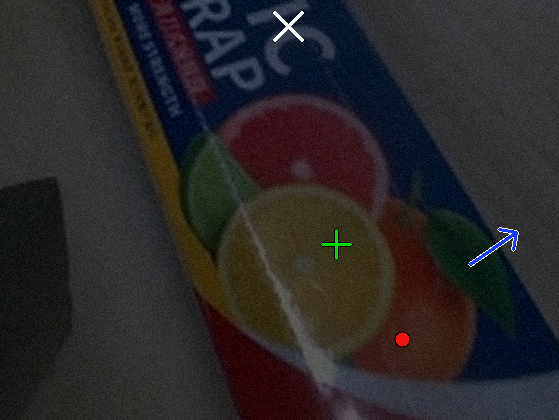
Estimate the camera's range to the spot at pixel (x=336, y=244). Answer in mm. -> About 121 millimetres from the camera.
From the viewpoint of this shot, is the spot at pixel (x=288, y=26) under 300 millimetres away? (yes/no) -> Yes
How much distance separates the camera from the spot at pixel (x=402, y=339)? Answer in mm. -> 113 millimetres.
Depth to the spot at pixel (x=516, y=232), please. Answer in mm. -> Looks like 173 millimetres.
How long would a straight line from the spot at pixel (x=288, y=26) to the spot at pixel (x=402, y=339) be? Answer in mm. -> It comes to 71 millimetres.
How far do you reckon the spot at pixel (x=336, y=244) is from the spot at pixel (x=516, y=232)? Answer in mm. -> It's about 73 millimetres.
